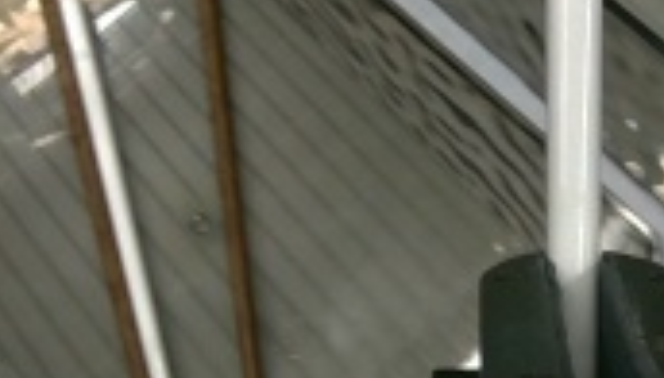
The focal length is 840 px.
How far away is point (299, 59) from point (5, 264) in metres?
0.122

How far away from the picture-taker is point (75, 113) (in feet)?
1.069

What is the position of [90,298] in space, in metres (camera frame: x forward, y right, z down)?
(0.293, -0.077, 0.037)

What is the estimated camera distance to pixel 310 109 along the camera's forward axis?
12.04 inches

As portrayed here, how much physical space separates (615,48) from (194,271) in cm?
15.3

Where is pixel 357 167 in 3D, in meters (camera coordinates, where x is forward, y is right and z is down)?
(0.291, 0.010, -0.007)

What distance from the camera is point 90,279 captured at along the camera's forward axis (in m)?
0.296

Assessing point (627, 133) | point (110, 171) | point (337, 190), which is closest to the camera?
point (627, 133)

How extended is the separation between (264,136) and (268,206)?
2.7cm

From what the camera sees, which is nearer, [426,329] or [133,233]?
[426,329]

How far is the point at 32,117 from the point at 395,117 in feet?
0.436

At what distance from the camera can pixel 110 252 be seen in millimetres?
296

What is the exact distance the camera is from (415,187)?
0.283m

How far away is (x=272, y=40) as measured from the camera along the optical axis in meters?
0.323

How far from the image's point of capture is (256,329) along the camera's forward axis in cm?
27.4

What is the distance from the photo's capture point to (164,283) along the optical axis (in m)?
0.289

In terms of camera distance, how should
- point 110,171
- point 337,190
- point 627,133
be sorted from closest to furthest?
point 627,133
point 337,190
point 110,171

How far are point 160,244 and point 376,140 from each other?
8.0cm

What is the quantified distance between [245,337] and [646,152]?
0.138 metres

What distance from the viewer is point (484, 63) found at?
0.299m

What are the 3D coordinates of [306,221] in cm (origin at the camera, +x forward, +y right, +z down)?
(28.7, -0.7, 1.1)

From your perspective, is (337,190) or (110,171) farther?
(110,171)
